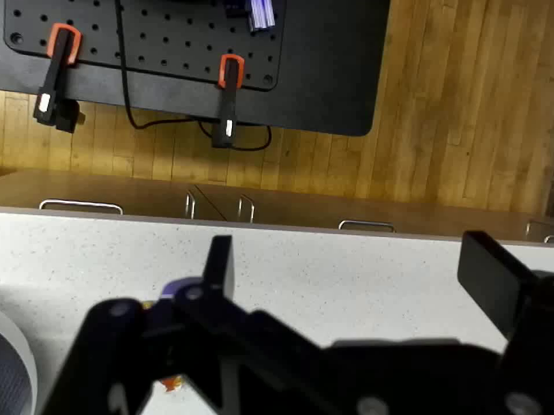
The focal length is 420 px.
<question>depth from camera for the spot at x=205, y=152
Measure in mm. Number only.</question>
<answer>1401</answer>
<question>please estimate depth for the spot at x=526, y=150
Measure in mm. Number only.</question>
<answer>1766</answer>
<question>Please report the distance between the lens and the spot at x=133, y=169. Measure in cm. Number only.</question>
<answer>134.9</answer>
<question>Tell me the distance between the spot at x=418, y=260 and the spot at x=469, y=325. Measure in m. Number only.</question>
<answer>0.146</answer>
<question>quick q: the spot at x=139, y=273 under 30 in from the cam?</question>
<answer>Yep</answer>
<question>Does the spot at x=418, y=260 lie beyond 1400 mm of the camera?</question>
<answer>Nope</answer>
